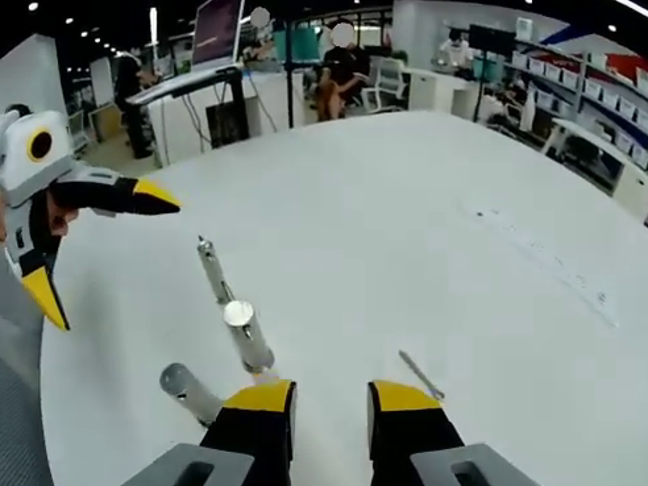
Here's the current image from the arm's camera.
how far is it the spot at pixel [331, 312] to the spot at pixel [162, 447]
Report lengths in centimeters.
17.7 cm

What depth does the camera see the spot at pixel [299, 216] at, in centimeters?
34.3 cm

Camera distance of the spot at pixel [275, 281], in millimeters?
260 mm

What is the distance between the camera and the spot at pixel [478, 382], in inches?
6.9 in

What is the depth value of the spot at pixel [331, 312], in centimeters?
23.2 cm

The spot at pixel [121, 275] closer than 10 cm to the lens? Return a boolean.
false

